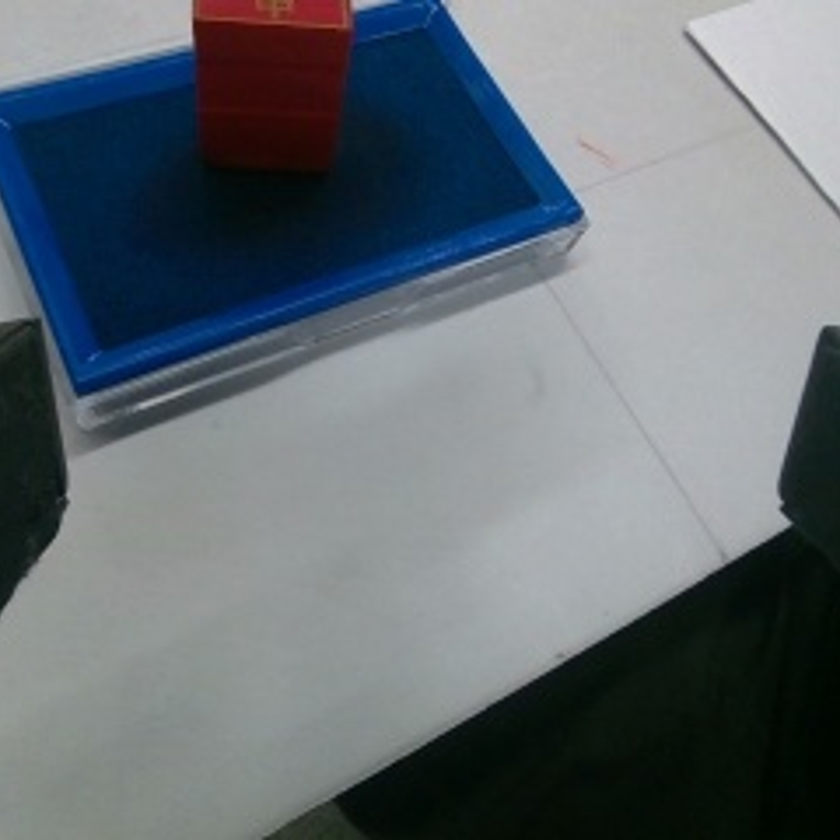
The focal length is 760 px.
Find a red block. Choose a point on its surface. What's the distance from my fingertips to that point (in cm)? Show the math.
Where the fingertips would meet: at (404, 387), depth ≈ 10.8 cm
Red block: at (271, 43), depth ≈ 15.3 cm
Forward = object depth − fingertip depth = 15.3 − 10.8 = 4.5 cm
Right of the fingertips ≈ -2.5 cm
Down from the fingertips ≈ -7.1 cm
Total distance = √(forward² + right² + down²) = √(4.5² + (-2.5)² + (-7.1)²) = 8.8 cm
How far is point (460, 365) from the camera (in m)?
0.19
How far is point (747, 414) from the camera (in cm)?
20.0
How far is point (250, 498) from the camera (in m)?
0.17
